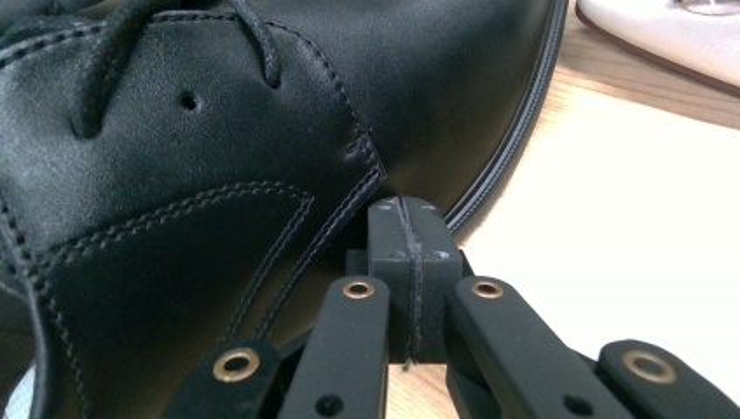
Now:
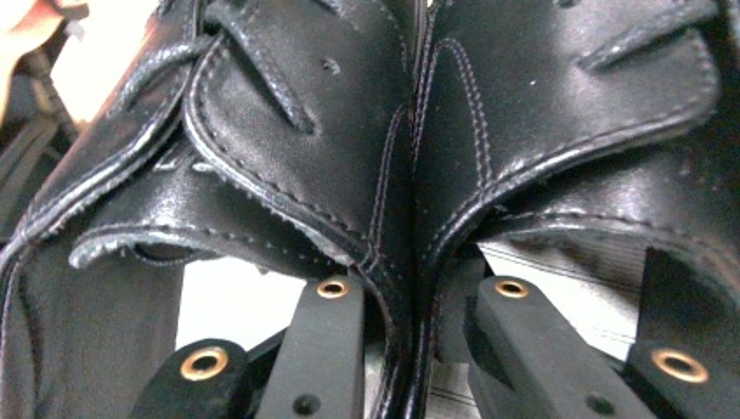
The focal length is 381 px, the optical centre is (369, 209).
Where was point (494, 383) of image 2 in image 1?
on the gripper
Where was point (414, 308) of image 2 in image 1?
moved
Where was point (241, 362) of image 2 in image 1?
on the gripper
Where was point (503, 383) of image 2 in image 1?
on the gripper
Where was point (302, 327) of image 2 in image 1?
on the gripper
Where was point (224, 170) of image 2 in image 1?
out of view
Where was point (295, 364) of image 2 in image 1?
on the gripper
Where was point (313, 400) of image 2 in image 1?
on the gripper
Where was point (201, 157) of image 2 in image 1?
out of view
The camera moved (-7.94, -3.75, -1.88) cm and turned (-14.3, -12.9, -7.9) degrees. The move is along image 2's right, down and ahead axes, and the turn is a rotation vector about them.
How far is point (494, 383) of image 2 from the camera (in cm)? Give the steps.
Same point in image 1: it moves with the camera, so can't triangulate
Depth ~ 6.8 cm
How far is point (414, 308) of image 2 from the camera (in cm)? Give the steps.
Same point in image 1: it moved, so can't triangulate
Depth ~ 8.8 cm
